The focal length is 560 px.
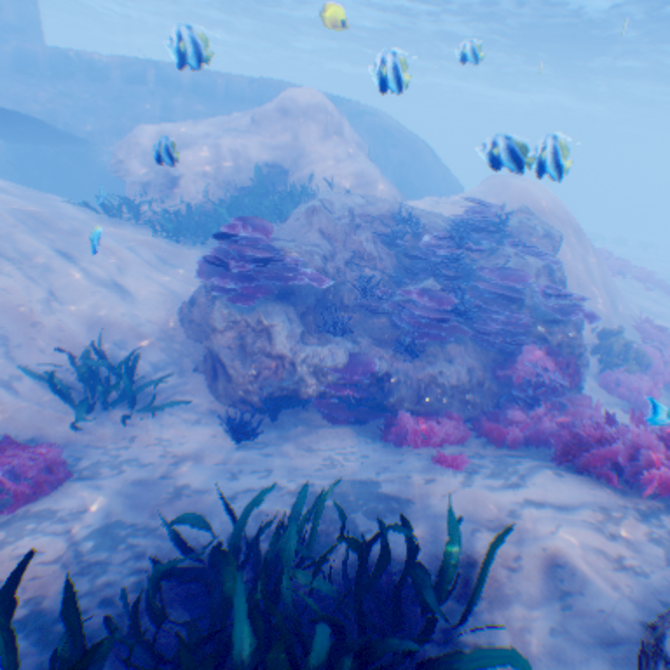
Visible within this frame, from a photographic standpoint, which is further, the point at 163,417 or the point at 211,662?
the point at 163,417

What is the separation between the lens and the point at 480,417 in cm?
815

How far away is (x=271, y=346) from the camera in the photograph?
879 centimetres

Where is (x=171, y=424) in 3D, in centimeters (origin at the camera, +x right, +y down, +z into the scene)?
(-237, 123, 847)

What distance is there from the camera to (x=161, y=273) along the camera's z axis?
39.7 feet

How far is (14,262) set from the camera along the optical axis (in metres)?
9.71

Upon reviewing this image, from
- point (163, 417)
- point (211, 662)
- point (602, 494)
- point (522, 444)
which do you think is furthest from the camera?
point (163, 417)

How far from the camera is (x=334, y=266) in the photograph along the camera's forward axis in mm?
10626

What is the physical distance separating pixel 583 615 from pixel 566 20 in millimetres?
31276

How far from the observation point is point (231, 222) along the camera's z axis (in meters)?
13.6

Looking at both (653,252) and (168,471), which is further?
(653,252)

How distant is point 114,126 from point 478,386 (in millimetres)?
18234

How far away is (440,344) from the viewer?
31.8 feet

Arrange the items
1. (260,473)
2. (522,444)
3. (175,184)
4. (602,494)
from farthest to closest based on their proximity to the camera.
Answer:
(175,184), (522,444), (260,473), (602,494)

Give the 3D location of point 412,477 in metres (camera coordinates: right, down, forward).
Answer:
(0.88, 1.54, 6.55)

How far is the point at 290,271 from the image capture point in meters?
9.34

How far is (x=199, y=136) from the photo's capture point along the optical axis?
17.1 metres

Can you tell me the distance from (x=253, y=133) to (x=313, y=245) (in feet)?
26.2

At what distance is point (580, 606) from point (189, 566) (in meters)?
3.08

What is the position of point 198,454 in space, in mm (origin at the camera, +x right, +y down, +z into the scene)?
(-1760, 1472, 7554)

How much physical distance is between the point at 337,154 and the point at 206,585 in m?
14.1

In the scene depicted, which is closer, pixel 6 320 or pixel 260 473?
pixel 260 473

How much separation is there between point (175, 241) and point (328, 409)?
23.1ft
